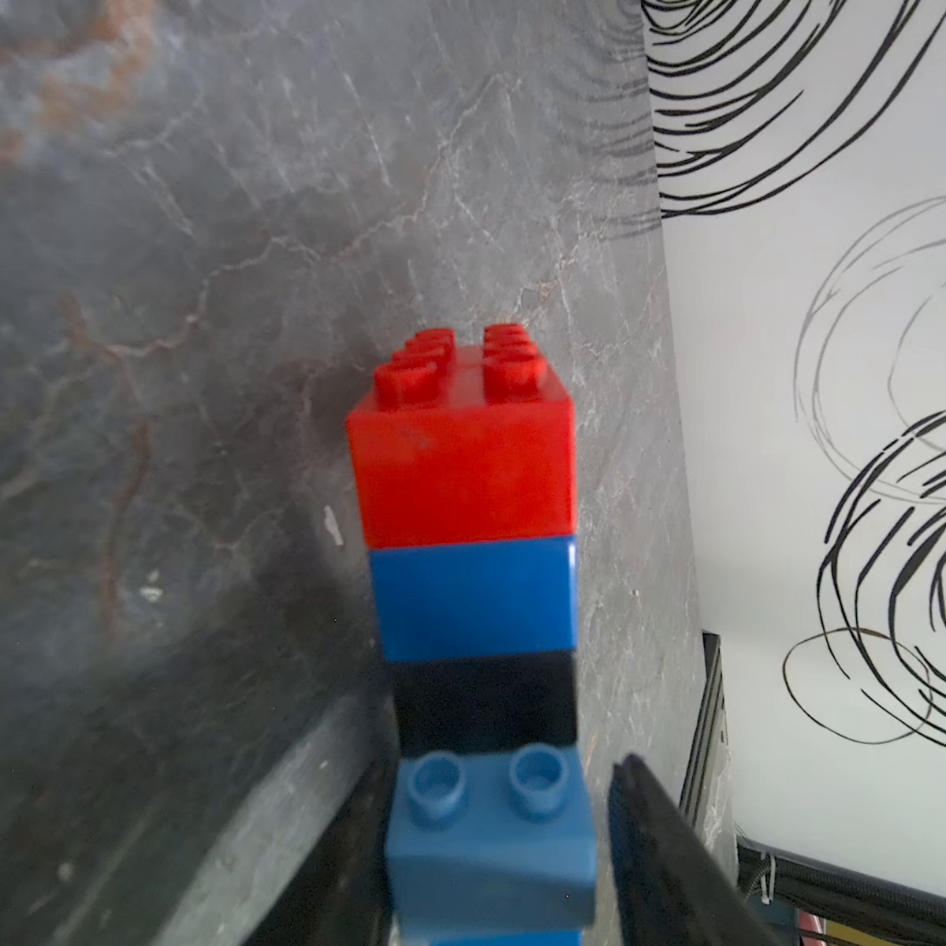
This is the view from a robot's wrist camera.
Query: At what distance from the camera does the light blue brick at (488, 835) appear? Tell me briefly.
Result: Approximately 8 cm.
